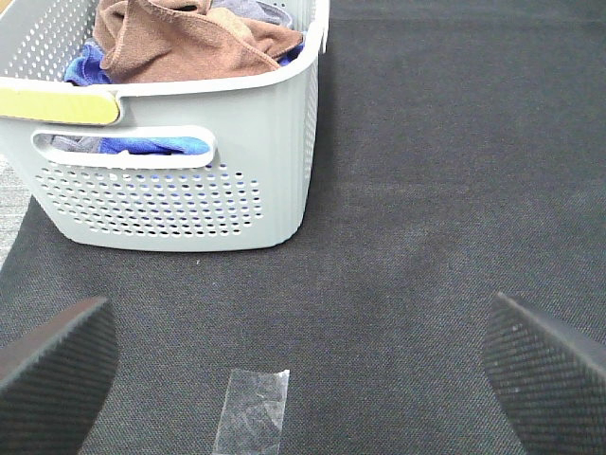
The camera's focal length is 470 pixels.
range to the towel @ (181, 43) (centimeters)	46.0
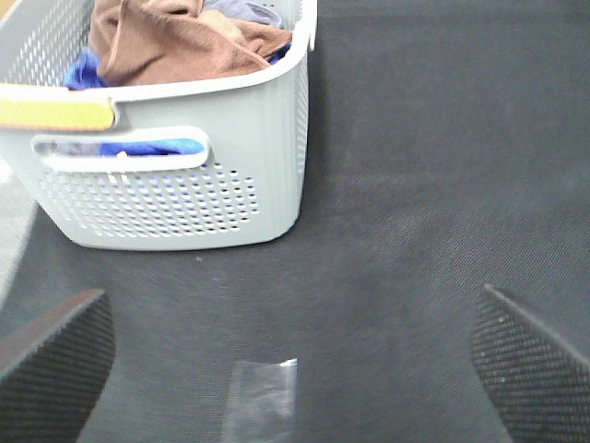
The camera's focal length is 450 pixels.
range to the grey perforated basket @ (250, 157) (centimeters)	33.1
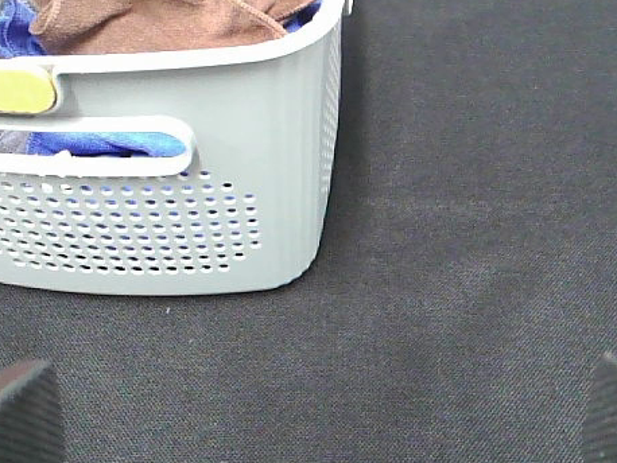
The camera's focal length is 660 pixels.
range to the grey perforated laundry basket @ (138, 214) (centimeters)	35.6
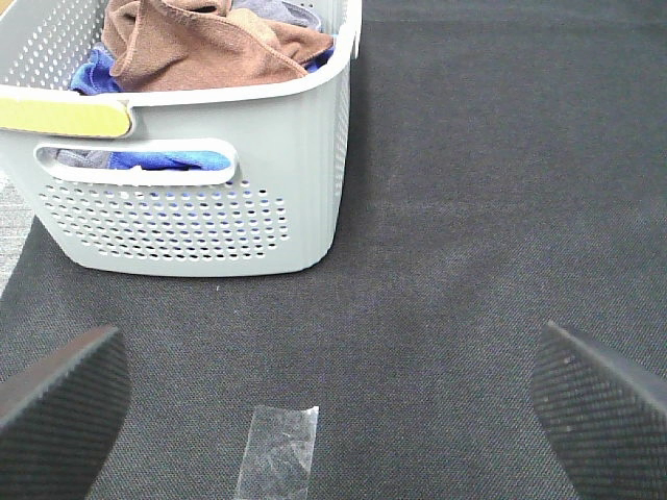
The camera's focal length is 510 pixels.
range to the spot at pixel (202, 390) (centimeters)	36.7
